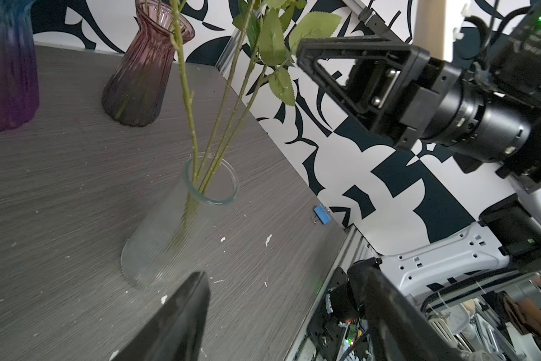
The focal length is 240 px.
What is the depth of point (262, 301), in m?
0.436
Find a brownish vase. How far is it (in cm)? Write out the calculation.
Location: (147, 65)
Edge pixels: (123, 125), (164, 3)
Span in the image = √((164 − 123)² + (125 − 3)²) = 129 px
Real span ≈ 23.0 cm
Distance from the camera = focal length × real span ÷ span in the image = 240 × 23.0 ÷ 129 = 42.8 cm
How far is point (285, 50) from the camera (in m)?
0.276
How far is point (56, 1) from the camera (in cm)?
47.5
